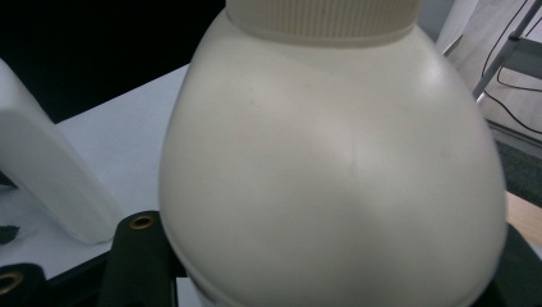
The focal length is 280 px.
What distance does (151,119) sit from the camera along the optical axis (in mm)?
456

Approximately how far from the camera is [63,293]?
0.070 meters

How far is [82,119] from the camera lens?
455mm

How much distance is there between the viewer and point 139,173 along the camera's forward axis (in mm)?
382

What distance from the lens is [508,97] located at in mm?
1502

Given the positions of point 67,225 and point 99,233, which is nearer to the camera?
point 67,225

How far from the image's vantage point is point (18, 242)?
31.6 cm

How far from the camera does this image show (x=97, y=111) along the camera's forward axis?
0.468 meters

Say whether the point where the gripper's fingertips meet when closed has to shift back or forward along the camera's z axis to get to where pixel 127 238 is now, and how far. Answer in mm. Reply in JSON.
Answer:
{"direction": "back", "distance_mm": 39}

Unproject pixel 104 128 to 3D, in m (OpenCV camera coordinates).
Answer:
(-0.266, -0.039, 0.441)

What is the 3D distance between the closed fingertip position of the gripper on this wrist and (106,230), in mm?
285

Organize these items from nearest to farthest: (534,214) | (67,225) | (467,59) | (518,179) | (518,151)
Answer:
(67,225)
(534,214)
(518,179)
(518,151)
(467,59)

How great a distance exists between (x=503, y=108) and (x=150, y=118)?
1729 mm

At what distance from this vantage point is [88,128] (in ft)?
1.447

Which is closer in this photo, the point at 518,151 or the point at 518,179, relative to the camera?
the point at 518,179

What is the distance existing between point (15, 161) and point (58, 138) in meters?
0.031

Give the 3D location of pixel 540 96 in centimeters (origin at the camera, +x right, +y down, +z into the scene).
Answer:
(147.1, -30.8, 150.9)

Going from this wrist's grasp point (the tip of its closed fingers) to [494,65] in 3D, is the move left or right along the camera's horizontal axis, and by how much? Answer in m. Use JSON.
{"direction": "right", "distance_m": 1.005}

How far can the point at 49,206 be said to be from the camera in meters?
0.253

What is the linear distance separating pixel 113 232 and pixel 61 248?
2.27 inches

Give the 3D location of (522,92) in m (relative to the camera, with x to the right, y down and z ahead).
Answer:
(1.397, -0.335, 1.532)

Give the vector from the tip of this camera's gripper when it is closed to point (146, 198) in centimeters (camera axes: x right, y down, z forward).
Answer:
(-16.8, 5.2, 24.2)

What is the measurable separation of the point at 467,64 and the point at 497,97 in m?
0.338

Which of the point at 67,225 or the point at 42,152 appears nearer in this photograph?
the point at 42,152

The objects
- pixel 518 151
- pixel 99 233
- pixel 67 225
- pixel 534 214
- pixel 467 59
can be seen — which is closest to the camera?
pixel 67 225

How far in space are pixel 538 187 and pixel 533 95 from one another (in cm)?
71.2

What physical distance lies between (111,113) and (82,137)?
0.206ft
